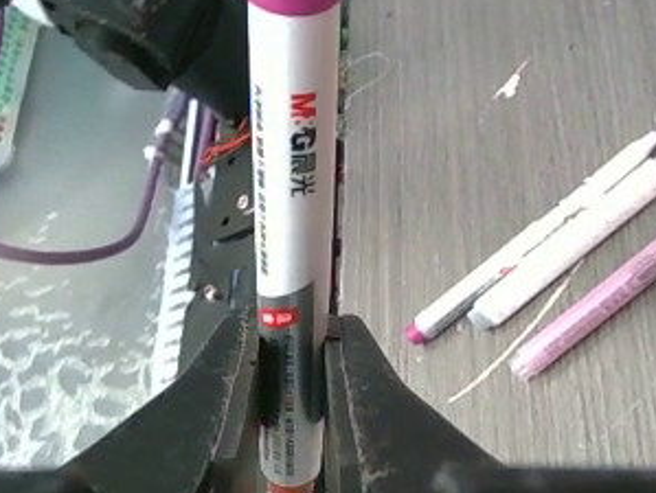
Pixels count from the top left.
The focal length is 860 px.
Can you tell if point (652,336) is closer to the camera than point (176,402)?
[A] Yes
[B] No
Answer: B
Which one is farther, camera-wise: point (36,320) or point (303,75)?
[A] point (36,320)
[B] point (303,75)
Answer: A
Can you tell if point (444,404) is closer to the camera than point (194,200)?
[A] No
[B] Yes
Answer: B
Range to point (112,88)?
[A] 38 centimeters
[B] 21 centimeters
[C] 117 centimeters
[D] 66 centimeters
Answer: D
